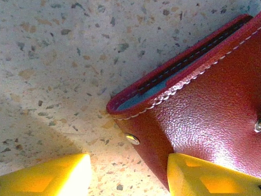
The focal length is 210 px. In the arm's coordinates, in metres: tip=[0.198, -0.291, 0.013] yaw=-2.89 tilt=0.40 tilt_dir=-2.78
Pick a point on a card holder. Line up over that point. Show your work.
Card holder: at (220, 92)
Where the gripper would land: (123, 155)
Error right in the image: about 0.035 m
Error up in the image: about 0.033 m
Image right, in the arm's axes = (cos(yaw), sin(yaw)) = (cos(-2.89), sin(-2.89)) = (-0.969, -0.249)
Image up, in the arm's axes = (-sin(yaw), cos(yaw)) = (0.249, -0.969)
Move = error right * image right + error up * image up = 0.035 * (-0.969, -0.249) + 0.033 * (0.249, -0.969) = (-0.026, -0.041) m
New position = tip + move = (0.198, -0.291) + (-0.026, -0.041) = (0.172, -0.332) m
Distance to move = sqrt((-0.026)^2 + (-0.041)^2) = 0.049 m
Lined up before moving (within 0.02 m)? 0.049 >= 0.02, so no
